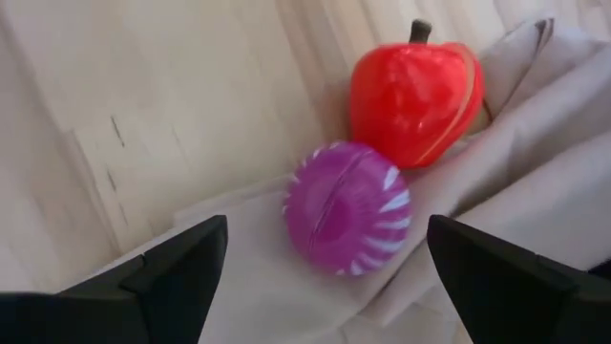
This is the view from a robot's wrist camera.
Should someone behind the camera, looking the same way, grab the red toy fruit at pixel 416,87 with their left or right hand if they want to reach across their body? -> left
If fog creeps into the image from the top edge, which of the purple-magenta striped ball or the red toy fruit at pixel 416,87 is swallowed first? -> the red toy fruit
